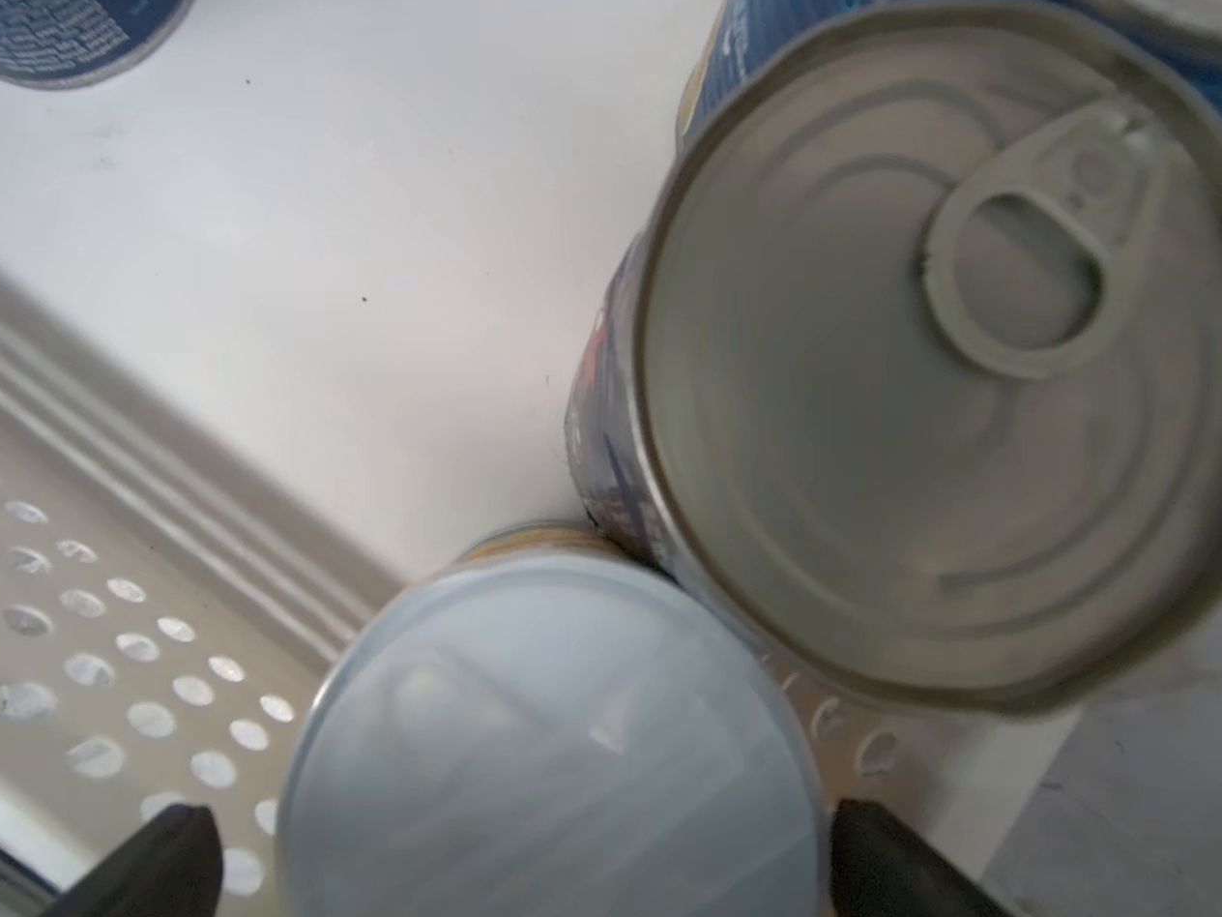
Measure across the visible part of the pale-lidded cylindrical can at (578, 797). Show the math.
True size: about 7.2 cm
Opposite edges: (281, 797), (821, 797)
Size in pixels = 821 - 281 = 540 px
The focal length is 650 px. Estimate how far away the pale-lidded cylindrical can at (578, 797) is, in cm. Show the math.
Distance from the camera = focal length * true size / size in pixels = 650 * 7.2 / 540 = 8.7 cm
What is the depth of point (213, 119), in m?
0.178
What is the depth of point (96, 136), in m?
0.177
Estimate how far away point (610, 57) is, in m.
0.179
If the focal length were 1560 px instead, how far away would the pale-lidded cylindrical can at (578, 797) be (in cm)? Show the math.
Distance from the camera = focal length * true size / size in pixels = 1560 * 7.2 / 540 = 20.8 cm
